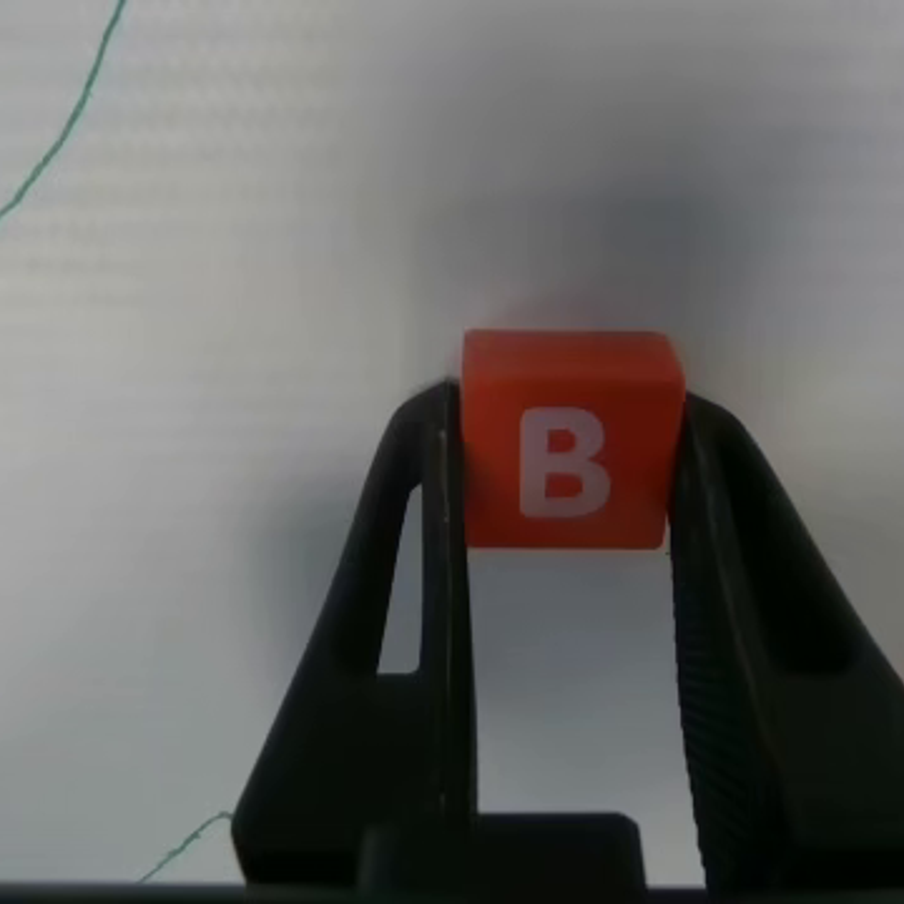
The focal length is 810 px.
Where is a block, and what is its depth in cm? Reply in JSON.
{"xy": [568, 392], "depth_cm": 10.6}
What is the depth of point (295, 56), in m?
0.10
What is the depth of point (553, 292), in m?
0.12
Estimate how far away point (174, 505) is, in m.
0.13
